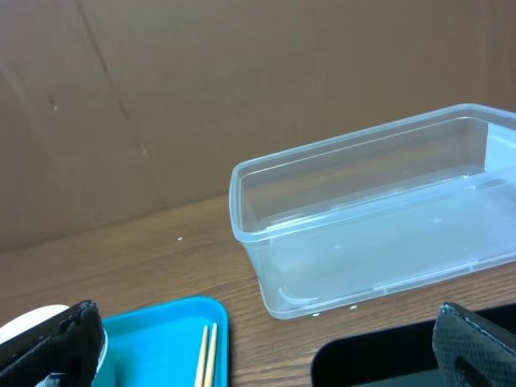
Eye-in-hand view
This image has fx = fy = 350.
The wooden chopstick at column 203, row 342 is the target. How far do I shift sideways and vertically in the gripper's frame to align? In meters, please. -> left 0.061 meters, down 0.197 meters
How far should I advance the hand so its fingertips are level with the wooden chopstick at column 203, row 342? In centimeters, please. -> about 17.0 centimeters
